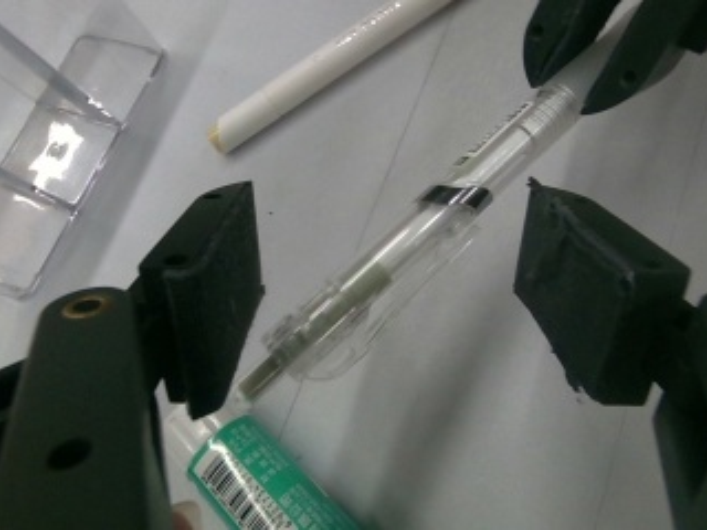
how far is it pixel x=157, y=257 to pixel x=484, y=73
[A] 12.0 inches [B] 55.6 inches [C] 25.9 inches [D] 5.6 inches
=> [D]
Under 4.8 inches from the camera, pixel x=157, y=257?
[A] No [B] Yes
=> [B]
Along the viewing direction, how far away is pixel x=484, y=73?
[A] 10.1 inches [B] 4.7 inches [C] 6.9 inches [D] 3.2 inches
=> [C]
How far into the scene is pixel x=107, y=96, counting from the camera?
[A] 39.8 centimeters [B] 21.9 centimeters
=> [B]
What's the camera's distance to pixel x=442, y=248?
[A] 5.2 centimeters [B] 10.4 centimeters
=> [B]
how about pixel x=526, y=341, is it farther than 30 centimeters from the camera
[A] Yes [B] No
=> [B]
